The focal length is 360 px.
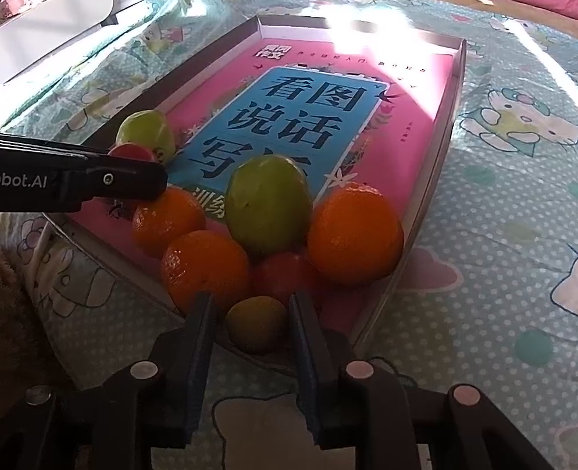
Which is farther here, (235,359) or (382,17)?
(382,17)

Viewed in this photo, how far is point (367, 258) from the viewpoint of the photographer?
0.14 meters

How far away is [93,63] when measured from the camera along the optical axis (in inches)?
16.35

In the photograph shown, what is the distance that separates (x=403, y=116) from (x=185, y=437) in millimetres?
236

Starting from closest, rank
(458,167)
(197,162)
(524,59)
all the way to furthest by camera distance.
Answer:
(458,167)
(197,162)
(524,59)

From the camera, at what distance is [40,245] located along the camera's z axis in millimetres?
211

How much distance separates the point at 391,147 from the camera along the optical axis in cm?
21.6

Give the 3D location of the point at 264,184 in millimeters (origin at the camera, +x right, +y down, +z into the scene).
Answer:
(-11, -23, 158)

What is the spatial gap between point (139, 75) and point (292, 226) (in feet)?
1.07

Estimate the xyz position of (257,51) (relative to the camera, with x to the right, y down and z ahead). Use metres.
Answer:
(-0.029, -0.187, 0.331)

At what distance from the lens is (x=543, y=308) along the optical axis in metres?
0.14

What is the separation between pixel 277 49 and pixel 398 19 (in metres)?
0.18

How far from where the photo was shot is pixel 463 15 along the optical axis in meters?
0.39

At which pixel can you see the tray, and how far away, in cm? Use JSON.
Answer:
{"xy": [433, 175], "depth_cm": 16.2}

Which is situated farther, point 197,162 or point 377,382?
point 197,162

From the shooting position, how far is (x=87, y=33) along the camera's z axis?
0.96 m

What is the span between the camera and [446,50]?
0.27m

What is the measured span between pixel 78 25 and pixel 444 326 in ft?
4.36

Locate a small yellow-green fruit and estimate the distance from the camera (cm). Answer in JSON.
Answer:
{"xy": [257, 323], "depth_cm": 12.1}
